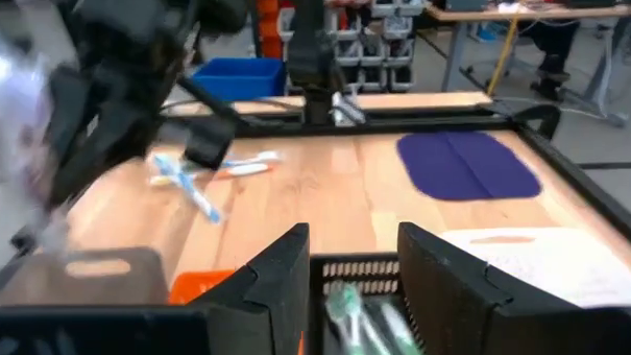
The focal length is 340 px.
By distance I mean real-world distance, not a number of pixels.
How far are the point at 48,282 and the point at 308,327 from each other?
0.804 feet

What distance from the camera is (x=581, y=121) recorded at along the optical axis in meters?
2.418

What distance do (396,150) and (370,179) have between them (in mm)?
97

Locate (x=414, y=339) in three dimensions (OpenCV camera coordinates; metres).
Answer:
(0.084, 0.137, 0.282)

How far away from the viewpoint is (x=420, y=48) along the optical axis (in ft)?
12.380

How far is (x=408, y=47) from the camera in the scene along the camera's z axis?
2080mm

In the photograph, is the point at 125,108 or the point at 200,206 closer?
the point at 125,108

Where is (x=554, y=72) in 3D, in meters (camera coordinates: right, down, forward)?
(1.891, -0.830, 2.605)

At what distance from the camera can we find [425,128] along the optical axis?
61.8 cm

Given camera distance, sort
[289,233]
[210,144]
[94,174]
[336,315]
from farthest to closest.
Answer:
[336,315], [210,144], [94,174], [289,233]

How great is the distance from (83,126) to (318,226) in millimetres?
279

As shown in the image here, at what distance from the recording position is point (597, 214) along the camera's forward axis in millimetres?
432

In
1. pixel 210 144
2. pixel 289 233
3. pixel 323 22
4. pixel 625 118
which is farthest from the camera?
pixel 625 118

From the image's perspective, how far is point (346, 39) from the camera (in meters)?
2.058

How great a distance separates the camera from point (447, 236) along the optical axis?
29.9cm

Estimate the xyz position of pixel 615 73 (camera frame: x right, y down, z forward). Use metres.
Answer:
(2.239, -0.774, 2.446)

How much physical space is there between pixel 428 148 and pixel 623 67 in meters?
2.964

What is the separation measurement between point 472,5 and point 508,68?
5.180ft

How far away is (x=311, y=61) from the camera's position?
0.540 m

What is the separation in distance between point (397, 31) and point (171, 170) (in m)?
1.847

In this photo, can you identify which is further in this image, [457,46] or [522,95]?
[522,95]

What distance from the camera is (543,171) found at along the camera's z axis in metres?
0.512

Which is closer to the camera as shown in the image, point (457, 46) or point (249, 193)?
point (249, 193)
